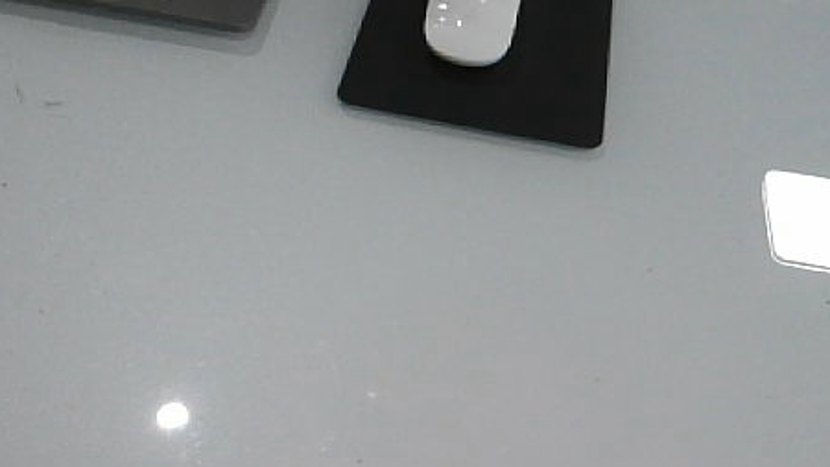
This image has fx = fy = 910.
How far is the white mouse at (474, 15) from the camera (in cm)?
58.6
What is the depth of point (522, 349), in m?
0.454
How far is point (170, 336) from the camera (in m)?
0.436
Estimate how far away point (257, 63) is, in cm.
56.6
